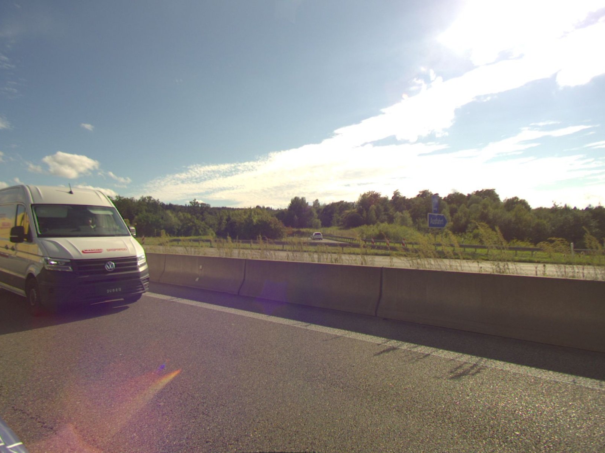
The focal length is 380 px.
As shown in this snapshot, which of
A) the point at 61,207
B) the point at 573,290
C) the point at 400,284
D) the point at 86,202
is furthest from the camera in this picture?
the point at 86,202

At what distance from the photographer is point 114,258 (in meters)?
8.36

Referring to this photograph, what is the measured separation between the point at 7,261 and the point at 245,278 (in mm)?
4962

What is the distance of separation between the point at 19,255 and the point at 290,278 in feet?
17.8

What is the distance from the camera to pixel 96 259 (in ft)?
25.3

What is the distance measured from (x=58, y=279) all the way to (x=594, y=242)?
288ft

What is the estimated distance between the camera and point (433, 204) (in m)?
26.2

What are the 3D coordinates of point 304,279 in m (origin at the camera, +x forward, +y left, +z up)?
(7.72, -0.04, -1.06)

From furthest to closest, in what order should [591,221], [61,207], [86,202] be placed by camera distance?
[591,221] > [86,202] > [61,207]

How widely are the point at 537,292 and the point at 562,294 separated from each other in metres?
0.26

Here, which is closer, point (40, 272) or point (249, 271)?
point (40, 272)

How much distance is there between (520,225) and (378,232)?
1471 inches

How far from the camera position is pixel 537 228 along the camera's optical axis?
263ft

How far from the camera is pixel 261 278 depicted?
8.50m

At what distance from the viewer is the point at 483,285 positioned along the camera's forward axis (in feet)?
18.6

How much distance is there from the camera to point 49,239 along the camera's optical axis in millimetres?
7653

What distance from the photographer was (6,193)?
826 cm

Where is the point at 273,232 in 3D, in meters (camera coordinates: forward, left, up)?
(52.88, 4.06, -0.77)

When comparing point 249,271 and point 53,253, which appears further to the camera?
point 249,271

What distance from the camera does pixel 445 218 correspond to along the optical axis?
27412mm

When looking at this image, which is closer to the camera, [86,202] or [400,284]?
[400,284]

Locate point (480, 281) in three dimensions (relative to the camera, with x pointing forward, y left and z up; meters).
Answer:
(5.71, -2.62, -0.79)

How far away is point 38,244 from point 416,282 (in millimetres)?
7283
